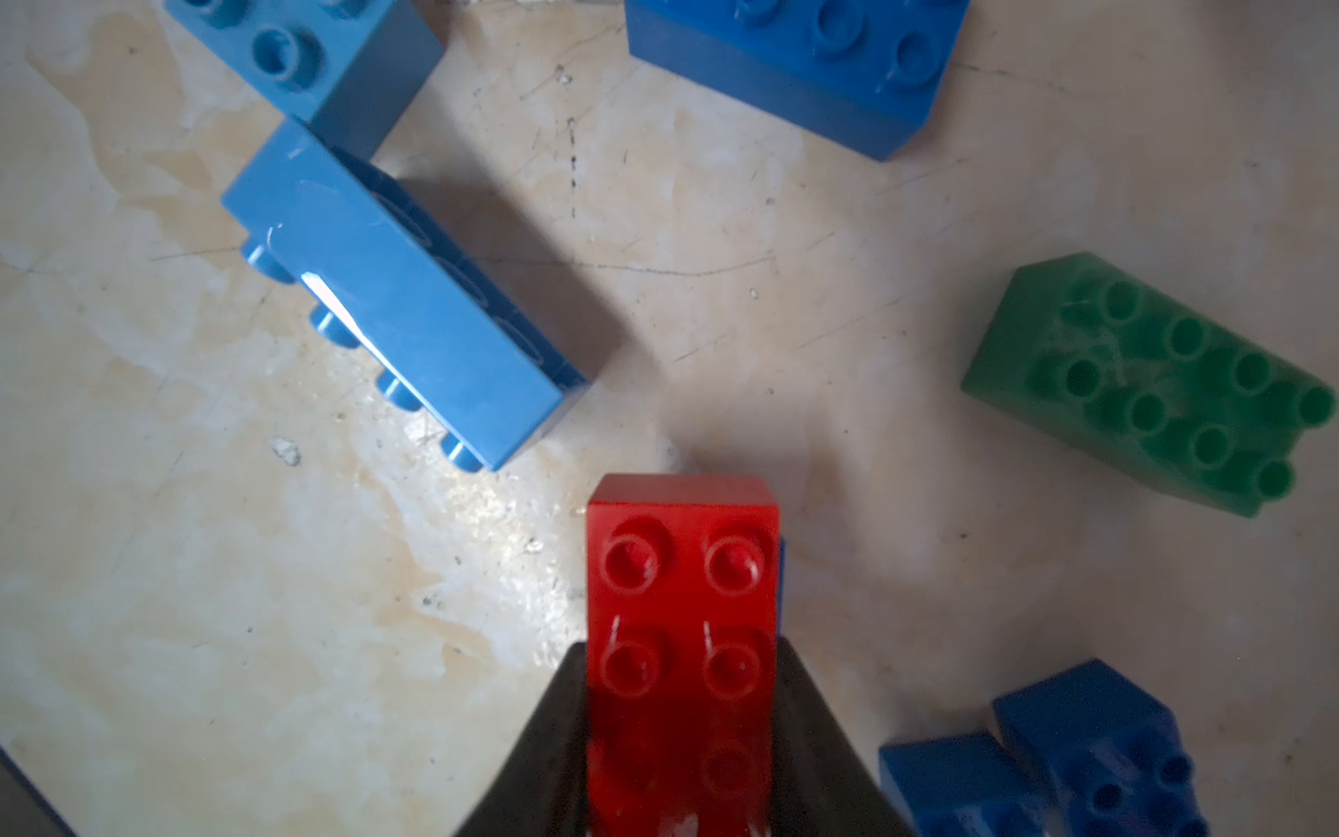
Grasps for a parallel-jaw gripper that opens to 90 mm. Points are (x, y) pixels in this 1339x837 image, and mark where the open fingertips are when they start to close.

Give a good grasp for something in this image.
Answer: [[377, 402], [518, 241]]

